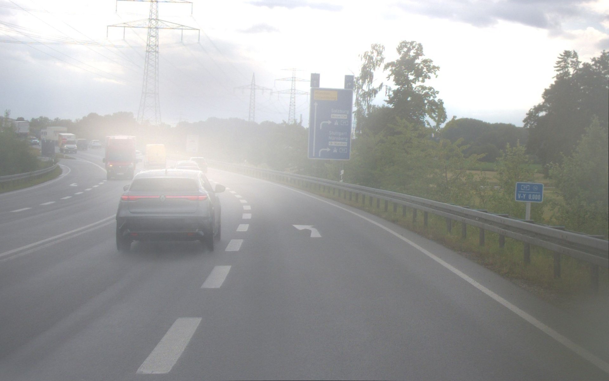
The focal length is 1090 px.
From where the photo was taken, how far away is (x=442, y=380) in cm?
799

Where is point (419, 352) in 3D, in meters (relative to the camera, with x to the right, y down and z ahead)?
(0.99, 1.39, 9.22)

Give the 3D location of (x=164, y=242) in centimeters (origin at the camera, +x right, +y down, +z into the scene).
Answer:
(-234, 94, 1849)

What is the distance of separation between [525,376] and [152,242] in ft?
36.4

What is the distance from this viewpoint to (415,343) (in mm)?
9716

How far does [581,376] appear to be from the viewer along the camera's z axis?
823 cm

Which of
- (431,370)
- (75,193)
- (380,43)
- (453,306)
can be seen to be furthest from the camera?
(380,43)

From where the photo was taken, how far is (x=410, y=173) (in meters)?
64.5

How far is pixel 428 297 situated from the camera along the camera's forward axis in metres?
13.1

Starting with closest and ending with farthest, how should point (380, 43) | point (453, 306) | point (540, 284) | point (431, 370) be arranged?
point (431, 370), point (453, 306), point (540, 284), point (380, 43)

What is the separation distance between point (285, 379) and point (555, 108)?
1287cm

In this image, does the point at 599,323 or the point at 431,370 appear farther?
the point at 599,323

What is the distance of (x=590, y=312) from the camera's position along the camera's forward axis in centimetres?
1189

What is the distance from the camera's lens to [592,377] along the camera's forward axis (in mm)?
8039

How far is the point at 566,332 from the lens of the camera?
10269 mm

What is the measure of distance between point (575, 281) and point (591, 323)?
4.73 metres

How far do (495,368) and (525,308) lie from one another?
3776mm

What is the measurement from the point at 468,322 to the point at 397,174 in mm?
65126

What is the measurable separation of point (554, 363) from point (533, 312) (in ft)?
9.87

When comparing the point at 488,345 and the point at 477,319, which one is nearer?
the point at 488,345

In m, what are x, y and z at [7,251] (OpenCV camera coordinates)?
(-5.38, 1.18, 19.82)

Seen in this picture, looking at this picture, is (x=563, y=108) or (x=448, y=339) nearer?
(x=448, y=339)

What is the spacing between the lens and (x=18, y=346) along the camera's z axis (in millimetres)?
9552
